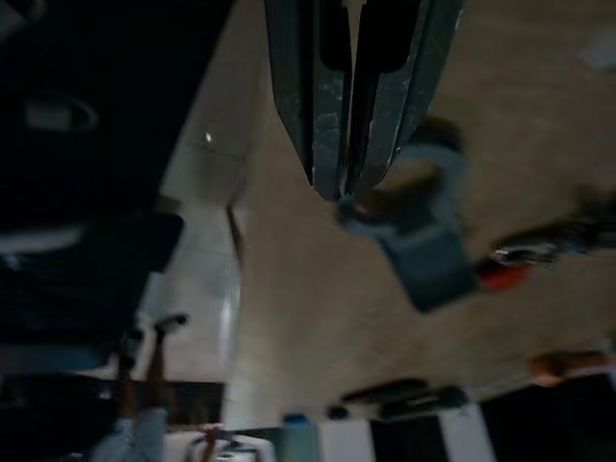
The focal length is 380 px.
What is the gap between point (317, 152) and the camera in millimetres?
82

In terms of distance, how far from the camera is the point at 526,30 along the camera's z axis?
0.424 feet

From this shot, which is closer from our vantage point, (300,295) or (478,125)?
(478,125)

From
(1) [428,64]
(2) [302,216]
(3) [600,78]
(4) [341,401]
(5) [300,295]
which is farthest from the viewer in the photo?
(4) [341,401]

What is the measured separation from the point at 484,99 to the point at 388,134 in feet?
0.328

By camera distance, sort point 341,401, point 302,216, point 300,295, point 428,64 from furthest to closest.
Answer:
point 341,401 > point 300,295 > point 302,216 > point 428,64

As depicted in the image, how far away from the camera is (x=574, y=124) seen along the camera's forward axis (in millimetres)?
171

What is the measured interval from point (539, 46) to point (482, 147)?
1.97 inches

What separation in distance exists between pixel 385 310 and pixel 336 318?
0.047m

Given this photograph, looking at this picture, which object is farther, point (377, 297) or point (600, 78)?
point (377, 297)

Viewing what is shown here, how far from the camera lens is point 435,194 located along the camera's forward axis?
7.62 inches

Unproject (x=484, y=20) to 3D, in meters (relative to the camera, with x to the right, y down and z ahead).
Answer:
(0.058, -0.072, 0.125)

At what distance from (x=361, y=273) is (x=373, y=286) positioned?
0.089 ft

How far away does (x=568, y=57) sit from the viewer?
0.140 m

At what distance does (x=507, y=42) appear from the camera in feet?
0.435

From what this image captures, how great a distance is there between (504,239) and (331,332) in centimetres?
20.3

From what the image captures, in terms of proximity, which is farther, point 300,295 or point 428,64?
point 300,295

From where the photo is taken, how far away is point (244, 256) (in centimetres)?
24.4

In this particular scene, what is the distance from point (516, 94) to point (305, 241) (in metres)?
0.132

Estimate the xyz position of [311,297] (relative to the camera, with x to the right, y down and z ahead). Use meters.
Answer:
(0.002, 0.049, 0.313)

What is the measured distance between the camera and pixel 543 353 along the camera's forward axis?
565mm

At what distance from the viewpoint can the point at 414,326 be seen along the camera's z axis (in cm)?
40.3

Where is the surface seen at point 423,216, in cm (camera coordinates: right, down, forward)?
(6.0, -1.2, 20.1)
